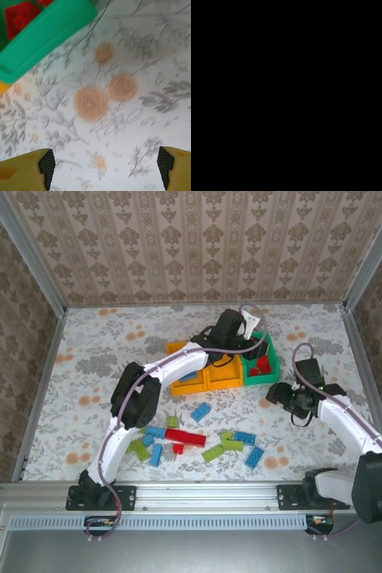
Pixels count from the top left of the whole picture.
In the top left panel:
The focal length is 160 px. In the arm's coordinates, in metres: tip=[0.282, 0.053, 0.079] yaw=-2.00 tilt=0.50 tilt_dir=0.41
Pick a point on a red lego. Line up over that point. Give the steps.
Red lego: pixel (21, 16)
Going straight down, the gripper lands at: (130, 123)
Error right in the picture ~ -0.104 m
Error up in the picture ~ 0.110 m
Picture right, in the arm's axes = (cos(yaw), sin(yaw)) = (cos(-2.00), sin(-2.00)) = (-0.416, -0.909)
Picture up, in the arm's axes = (-sin(yaw), cos(yaw)) = (0.909, -0.416)
Move = error right * picture right + error up * picture up = -0.104 * (-0.416, -0.909) + 0.110 * (0.909, -0.416) = (0.143, 0.049) m
Target = tip + move = (0.282, 0.053) + (0.143, 0.049) = (0.425, 0.102) m
Length of the move = sqrt(0.143**2 + 0.049**2) = 0.151 m
Already lined up (within 0.02 m)? 0.151 >= 0.02, so no
